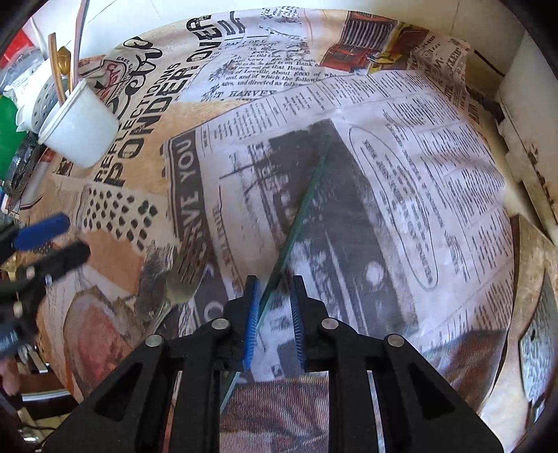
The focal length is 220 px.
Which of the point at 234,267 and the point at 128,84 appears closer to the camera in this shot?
the point at 234,267

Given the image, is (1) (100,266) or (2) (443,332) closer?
(2) (443,332)

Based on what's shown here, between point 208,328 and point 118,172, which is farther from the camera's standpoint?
point 118,172

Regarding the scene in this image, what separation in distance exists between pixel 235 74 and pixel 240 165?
13.3 cm

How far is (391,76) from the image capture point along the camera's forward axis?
0.17 meters

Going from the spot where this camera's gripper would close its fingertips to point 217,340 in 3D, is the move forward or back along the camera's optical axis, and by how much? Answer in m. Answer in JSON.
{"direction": "back", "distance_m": 0.061}

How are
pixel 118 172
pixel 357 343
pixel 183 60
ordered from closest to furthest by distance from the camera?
pixel 357 343 → pixel 118 172 → pixel 183 60

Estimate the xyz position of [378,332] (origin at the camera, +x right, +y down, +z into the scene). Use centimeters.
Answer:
(6.5, 6.3, 11.1)

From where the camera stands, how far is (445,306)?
0.347 feet

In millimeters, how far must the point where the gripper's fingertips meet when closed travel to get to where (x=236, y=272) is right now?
27

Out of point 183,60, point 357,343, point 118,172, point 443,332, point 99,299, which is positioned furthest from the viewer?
point 183,60

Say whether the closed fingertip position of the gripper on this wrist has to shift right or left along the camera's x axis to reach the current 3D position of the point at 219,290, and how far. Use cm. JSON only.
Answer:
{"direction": "left", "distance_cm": 3.6}

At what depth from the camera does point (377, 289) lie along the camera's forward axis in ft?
0.39

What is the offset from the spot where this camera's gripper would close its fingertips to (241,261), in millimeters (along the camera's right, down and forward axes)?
(-21, -17, 6)

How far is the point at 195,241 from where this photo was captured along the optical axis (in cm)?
14.3

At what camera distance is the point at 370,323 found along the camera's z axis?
0.11m

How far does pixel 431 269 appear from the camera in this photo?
115 mm

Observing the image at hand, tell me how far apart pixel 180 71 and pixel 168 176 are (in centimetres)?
18.9

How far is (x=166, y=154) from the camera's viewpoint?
0.17m

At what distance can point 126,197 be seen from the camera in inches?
6.58

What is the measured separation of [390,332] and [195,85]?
0.991 ft

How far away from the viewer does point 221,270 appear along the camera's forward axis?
0.14 meters

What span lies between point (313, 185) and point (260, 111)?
88 millimetres

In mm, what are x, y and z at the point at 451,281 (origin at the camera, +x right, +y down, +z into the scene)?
(125, 36, 110)

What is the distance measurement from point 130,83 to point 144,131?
0.606 ft

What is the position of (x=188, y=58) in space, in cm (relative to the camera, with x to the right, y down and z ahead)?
(-12.9, -26.0, 23.0)

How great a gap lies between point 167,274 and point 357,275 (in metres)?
0.13
